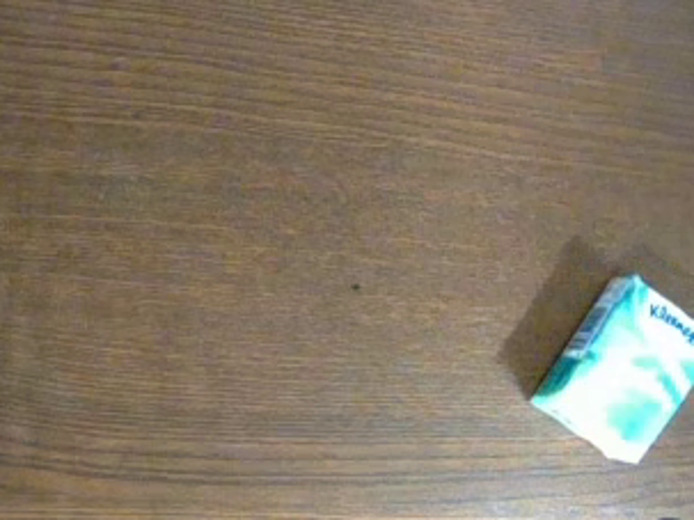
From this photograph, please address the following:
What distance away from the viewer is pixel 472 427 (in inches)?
14.40

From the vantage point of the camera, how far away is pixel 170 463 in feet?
1.08

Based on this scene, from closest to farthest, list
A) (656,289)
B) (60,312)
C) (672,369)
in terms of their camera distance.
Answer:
(60,312)
(672,369)
(656,289)

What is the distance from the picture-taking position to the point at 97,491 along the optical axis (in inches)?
12.66

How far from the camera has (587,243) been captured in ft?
1.27

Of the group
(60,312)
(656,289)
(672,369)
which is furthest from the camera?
(656,289)

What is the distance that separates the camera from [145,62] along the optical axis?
342 millimetres

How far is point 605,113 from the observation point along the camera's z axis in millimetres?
396

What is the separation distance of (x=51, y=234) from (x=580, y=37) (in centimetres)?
27.9

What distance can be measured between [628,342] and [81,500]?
0.857 ft

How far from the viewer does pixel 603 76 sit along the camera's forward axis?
397mm

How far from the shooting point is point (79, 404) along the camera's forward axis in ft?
1.06

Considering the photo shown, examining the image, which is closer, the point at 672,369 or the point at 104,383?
the point at 104,383

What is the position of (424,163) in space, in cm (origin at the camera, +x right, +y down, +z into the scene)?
(3.7, -4.6, 37.1)

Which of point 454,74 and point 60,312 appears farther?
point 454,74

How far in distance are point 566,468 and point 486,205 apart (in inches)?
5.40

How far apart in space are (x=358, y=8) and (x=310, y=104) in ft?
0.18

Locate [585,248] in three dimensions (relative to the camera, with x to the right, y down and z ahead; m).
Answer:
(0.119, -0.005, 0.387)

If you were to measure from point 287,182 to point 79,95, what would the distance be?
0.339ft

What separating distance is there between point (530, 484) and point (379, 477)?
0.08 metres

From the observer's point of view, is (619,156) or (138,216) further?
(619,156)

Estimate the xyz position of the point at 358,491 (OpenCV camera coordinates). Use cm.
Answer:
(0.5, 11.0, 35.0)

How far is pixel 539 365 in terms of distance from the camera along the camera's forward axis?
377mm
